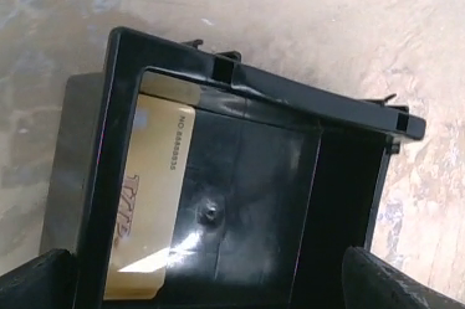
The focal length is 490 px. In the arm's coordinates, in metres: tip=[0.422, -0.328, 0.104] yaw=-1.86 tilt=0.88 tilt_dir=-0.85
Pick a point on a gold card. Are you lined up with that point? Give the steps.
Gold card: at (146, 212)
Spot straight below the gripper: (140, 227)
Offset right in the picture ≈ 0.001 m
Offset up in the picture ≈ 0.006 m
Picture right, in the arm's axes = (cos(yaw), sin(yaw)) = (cos(-1.86), sin(-1.86)) = (-0.285, -0.958)
Picture up, in the arm's axes = (-sin(yaw), cos(yaw)) = (0.958, -0.285)
Move = offset right × picture right + offset up × picture up = 0.001 × (-0.285, -0.958) + 0.006 × (0.958, -0.285) = (0.005, -0.003) m
Goal = tip + move = (0.422, -0.328) + (0.005, -0.003) = (0.427, -0.331) m
Distance to move = √(0.005² + (-0.003)²) = 0.006 m
Lined up (within 0.02 m)? 0.006 < 0.02, so yes
